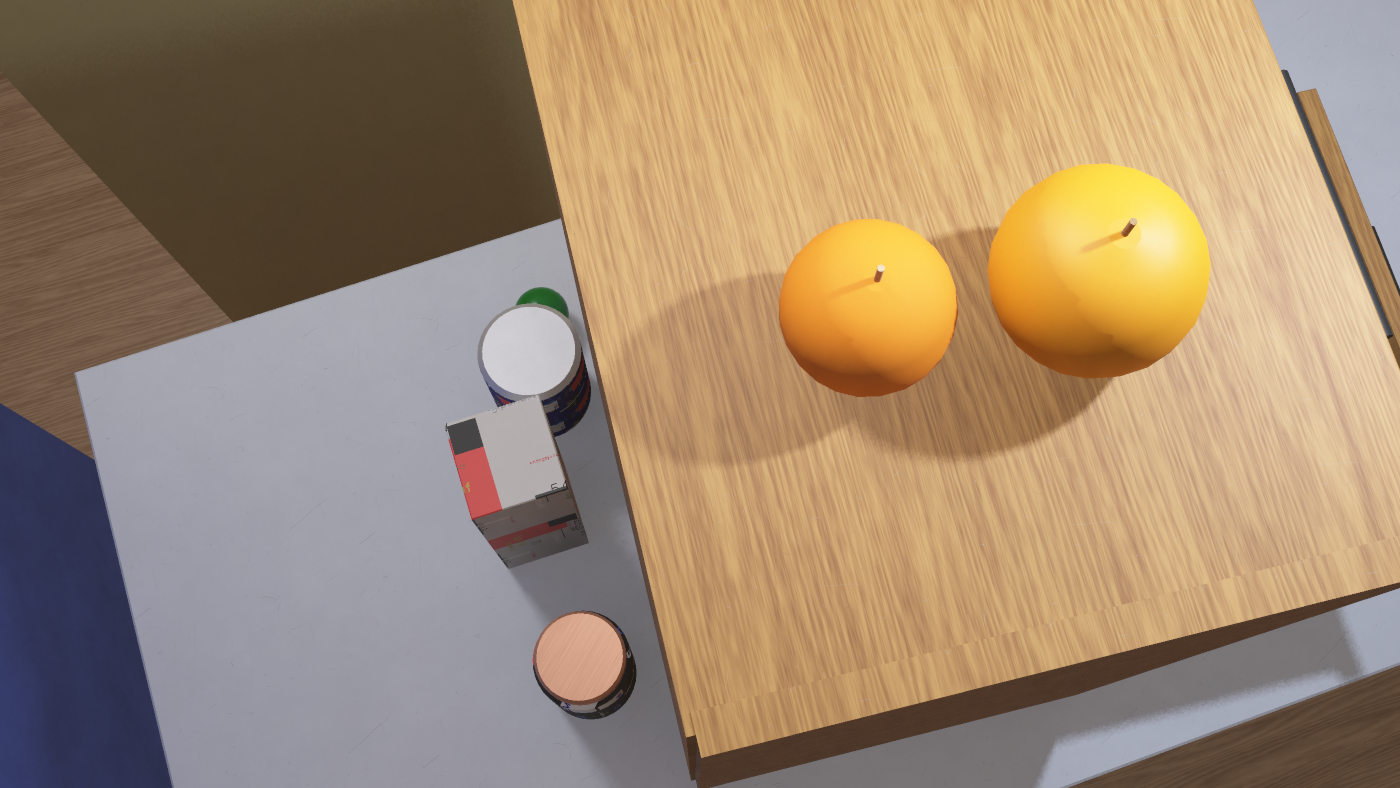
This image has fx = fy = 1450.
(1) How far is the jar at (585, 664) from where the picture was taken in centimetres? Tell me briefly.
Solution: 95.8 centimeters, roughly.
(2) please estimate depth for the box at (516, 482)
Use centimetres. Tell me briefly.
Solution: It's about 92.3 centimeters away.
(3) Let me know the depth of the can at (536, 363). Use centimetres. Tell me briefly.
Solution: That's 102.7 centimeters.
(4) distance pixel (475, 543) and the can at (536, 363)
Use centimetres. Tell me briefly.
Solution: They're about 16.4 centimeters apart.
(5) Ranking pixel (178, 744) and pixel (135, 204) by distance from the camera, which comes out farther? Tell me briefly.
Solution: Pixel (135, 204), by depth.
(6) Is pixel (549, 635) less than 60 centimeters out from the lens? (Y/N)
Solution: N.
